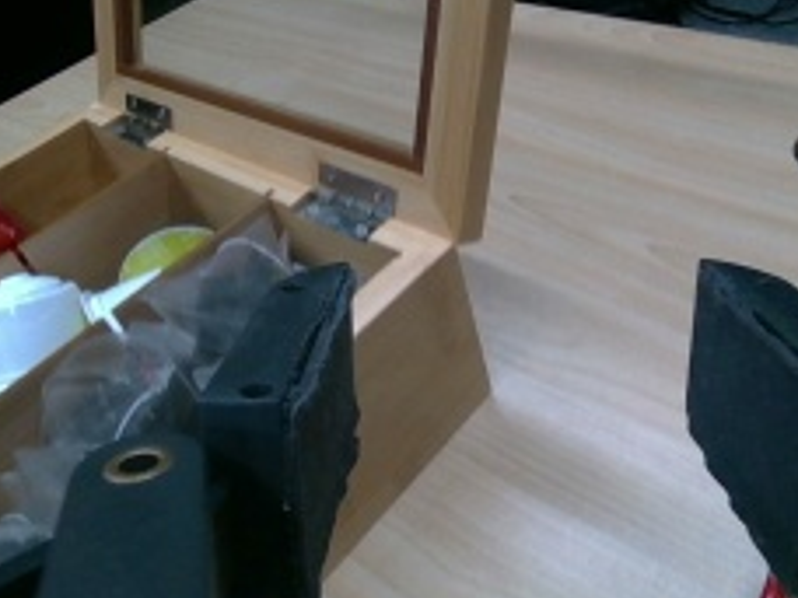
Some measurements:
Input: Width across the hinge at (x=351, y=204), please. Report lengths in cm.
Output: 2.0 cm.
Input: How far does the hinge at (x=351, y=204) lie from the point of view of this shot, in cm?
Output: 26.3 cm.
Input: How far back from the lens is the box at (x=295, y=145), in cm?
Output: 27.7 cm.
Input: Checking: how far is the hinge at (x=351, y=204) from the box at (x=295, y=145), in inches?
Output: 1.4 in.
